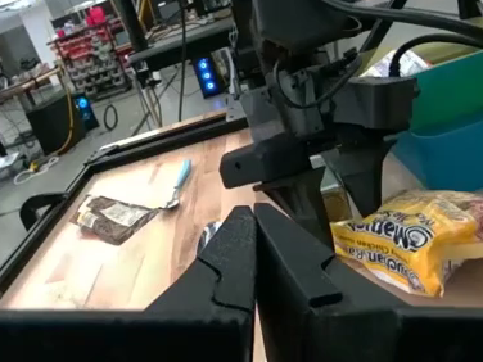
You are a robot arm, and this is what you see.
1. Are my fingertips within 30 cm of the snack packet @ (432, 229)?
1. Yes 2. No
1
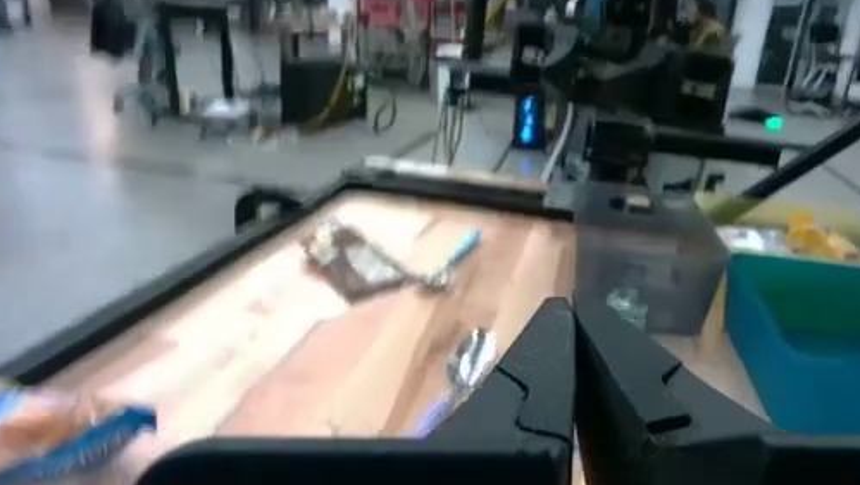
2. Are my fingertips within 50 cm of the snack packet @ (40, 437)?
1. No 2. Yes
2
